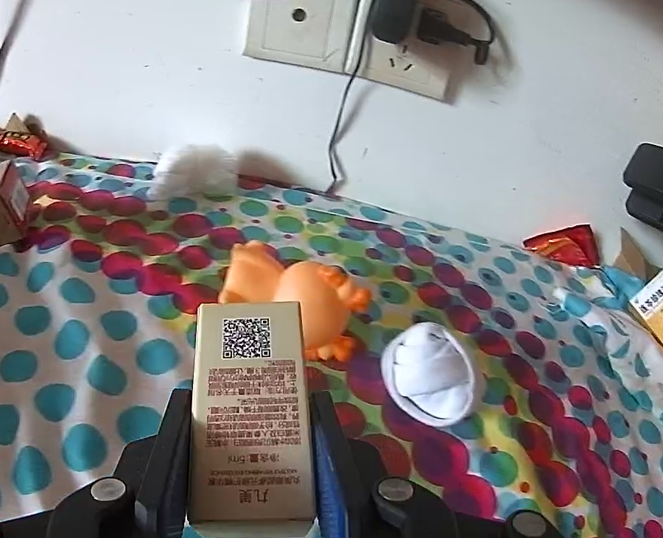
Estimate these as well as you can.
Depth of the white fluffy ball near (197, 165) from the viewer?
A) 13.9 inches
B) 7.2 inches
A
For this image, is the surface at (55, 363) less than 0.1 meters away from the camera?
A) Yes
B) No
B
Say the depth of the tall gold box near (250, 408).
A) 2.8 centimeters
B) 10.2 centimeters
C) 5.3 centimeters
B
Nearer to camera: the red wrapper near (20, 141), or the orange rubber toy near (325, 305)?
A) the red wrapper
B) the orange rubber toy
B
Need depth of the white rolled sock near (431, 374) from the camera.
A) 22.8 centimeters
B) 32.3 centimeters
A
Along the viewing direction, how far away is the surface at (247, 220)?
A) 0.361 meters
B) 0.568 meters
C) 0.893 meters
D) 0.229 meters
A
